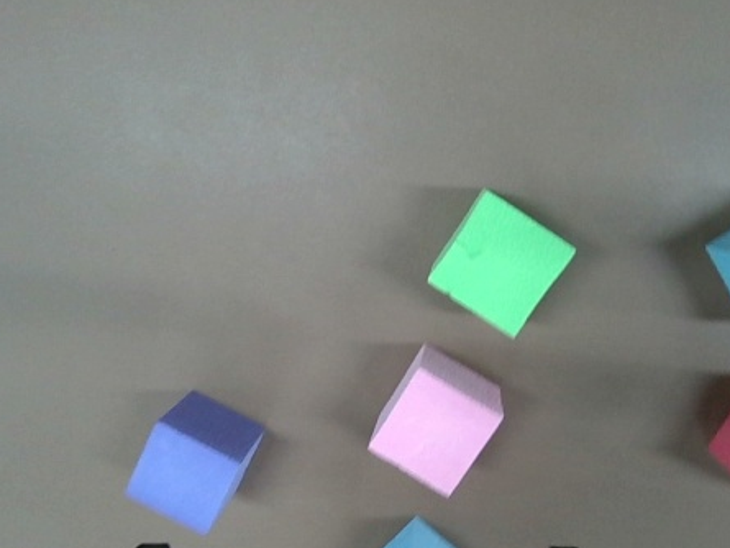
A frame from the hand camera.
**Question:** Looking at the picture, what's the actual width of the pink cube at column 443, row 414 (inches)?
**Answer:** About 2.4 in.

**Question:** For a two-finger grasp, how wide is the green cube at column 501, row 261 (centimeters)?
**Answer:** Around 6.0 cm, I'd say.

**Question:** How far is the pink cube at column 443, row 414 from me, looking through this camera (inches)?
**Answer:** Roughly 15.0 in from the viewpoint.

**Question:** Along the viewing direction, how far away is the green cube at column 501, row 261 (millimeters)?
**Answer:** Depth: 354 mm.

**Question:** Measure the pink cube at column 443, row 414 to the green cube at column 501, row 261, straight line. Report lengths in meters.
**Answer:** ~0.097 m

